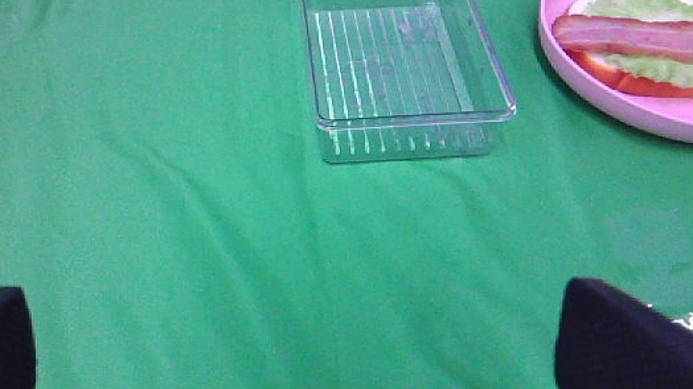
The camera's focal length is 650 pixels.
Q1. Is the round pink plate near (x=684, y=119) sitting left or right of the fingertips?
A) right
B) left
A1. A

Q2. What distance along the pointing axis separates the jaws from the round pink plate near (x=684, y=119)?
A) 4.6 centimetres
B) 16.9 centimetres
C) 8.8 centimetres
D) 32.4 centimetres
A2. D

